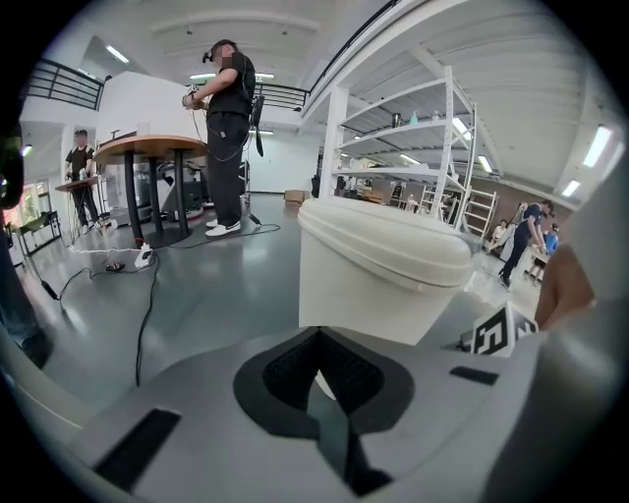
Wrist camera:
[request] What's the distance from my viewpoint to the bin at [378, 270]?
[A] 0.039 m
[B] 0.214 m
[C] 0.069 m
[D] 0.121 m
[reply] D
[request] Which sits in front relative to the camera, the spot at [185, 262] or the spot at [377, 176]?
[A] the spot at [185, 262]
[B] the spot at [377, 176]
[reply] A
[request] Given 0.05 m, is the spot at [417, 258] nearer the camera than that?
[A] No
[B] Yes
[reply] A
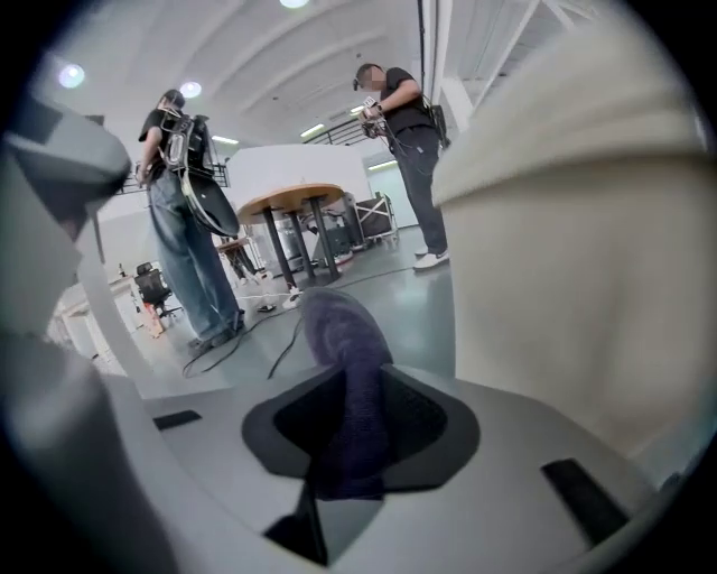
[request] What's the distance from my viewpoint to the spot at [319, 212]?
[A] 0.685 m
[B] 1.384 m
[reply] B
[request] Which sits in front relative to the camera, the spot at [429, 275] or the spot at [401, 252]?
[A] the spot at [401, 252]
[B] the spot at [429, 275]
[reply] B
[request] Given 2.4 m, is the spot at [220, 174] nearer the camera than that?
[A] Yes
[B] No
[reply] B
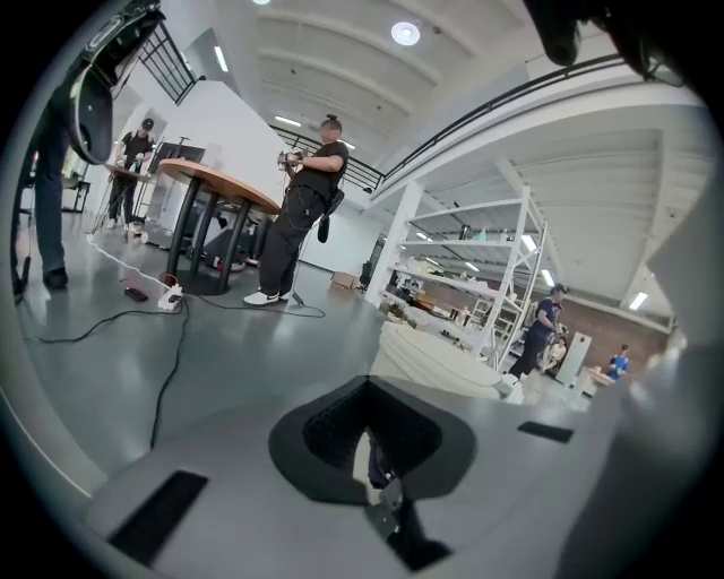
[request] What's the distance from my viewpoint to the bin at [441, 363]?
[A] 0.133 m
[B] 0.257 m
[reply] B
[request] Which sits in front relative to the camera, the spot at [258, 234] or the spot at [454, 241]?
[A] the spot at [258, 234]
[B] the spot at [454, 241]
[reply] B
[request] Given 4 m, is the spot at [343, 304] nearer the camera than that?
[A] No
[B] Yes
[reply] B
